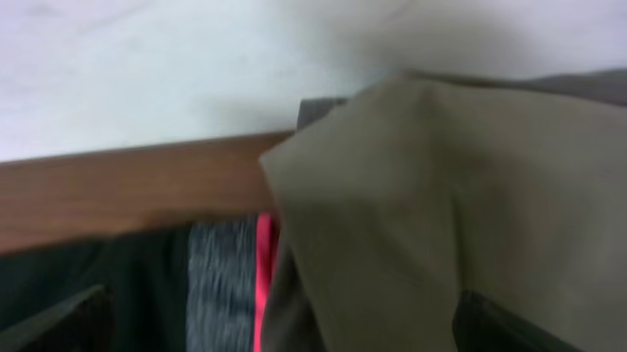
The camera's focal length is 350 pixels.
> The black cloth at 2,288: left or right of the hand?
left
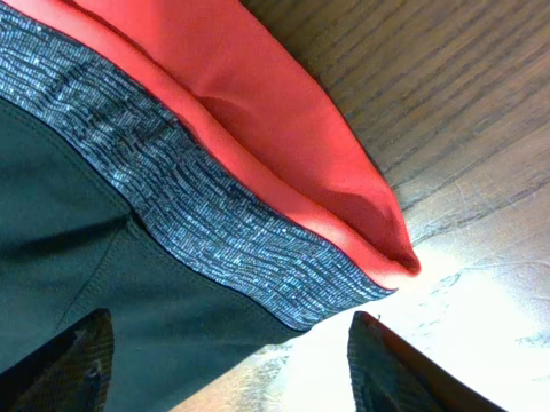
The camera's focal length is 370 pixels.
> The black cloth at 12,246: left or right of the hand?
left
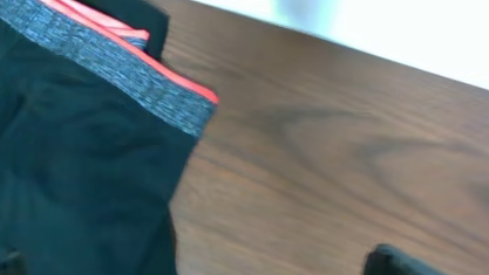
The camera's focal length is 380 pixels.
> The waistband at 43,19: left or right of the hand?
left
